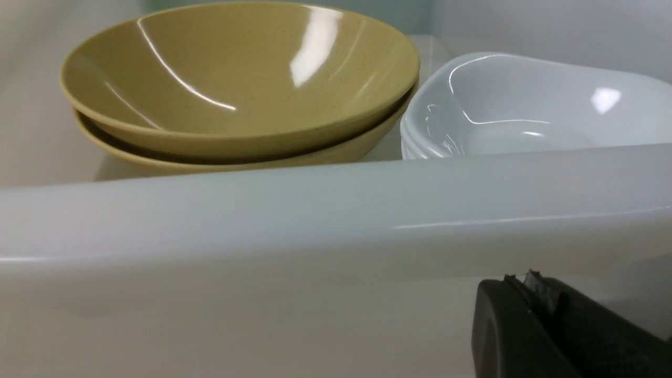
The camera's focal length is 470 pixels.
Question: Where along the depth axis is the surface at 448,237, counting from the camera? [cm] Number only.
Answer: 11.4

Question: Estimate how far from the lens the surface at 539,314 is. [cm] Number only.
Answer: 9.8

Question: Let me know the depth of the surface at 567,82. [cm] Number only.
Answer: 25.9

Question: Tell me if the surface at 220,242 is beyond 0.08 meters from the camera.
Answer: Yep.

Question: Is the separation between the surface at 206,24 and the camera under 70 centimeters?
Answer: Yep.

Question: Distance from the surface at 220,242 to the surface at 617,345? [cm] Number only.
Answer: 8.3

